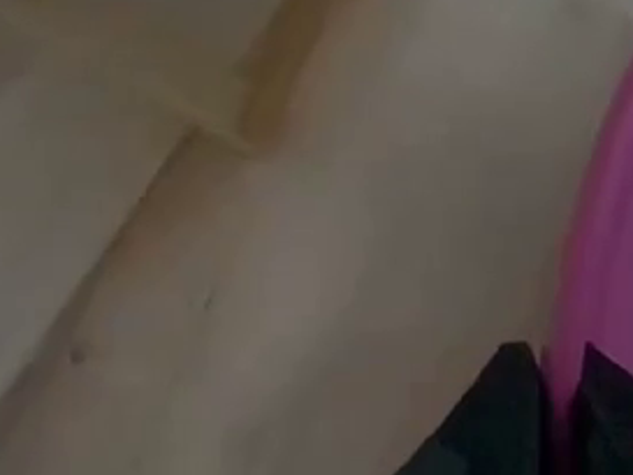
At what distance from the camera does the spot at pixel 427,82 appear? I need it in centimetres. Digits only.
27.5
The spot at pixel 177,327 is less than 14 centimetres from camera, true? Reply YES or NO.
NO.
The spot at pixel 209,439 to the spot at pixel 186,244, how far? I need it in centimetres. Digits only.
5.6
